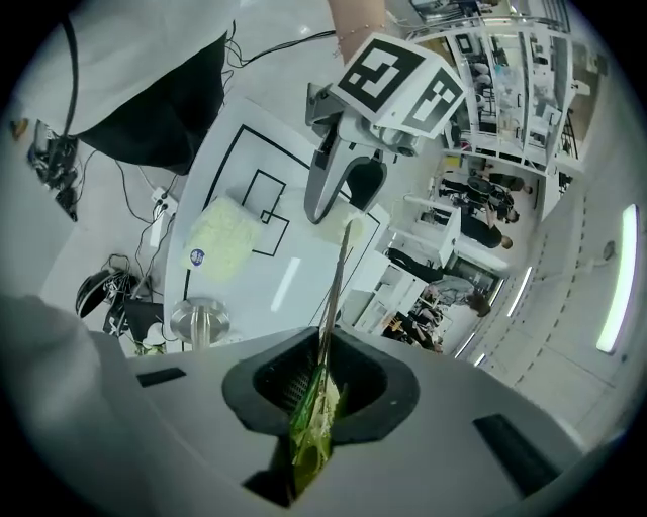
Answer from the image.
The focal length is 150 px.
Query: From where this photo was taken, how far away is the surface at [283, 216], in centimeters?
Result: 33.9 centimeters
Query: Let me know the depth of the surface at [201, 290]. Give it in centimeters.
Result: 29.6 centimeters
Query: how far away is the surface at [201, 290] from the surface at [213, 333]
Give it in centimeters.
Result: 12.4 centimeters
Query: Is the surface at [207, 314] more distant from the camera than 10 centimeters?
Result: yes
